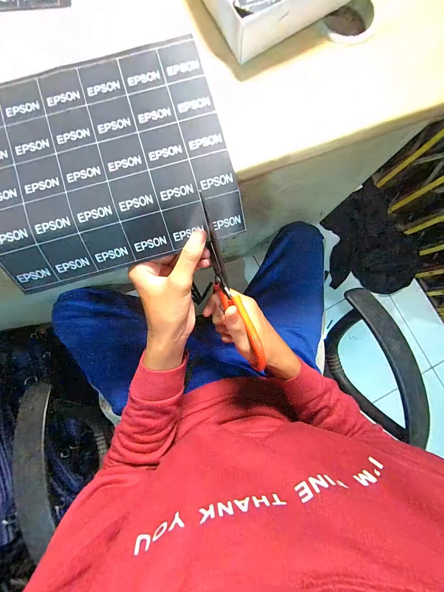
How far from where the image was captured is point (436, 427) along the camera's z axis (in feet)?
3.427

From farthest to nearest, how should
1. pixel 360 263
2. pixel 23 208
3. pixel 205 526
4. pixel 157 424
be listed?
pixel 360 263
pixel 157 424
pixel 23 208
pixel 205 526

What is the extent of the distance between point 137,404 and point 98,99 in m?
0.321

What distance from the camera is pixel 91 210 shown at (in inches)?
9.26

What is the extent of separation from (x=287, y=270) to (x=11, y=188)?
466 millimetres

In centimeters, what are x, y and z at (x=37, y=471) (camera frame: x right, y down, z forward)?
(-40.6, 38.7, 54.7)

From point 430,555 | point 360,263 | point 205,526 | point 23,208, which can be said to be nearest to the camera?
point 430,555

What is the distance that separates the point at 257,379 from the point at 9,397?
1.926ft

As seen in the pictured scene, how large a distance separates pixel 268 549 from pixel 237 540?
21 millimetres

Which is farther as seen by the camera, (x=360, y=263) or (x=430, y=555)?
(x=360, y=263)

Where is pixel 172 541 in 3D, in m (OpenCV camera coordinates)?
(-0.036, 0.178, 0.181)

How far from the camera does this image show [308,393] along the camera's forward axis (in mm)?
320

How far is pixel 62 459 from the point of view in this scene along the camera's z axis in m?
0.592

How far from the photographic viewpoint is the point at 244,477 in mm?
231

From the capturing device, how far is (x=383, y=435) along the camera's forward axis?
0.333 meters

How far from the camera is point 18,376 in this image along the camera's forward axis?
61.6 centimetres

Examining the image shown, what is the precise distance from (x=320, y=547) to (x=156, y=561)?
0.111 meters

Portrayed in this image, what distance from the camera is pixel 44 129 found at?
239 millimetres

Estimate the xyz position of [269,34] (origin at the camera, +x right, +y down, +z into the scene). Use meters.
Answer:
(0.044, -0.246, 0.234)

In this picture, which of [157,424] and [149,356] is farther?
[157,424]

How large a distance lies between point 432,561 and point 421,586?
1.7 cm

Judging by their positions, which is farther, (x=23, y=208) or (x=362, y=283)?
(x=362, y=283)

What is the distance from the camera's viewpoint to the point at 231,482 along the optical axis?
227 millimetres
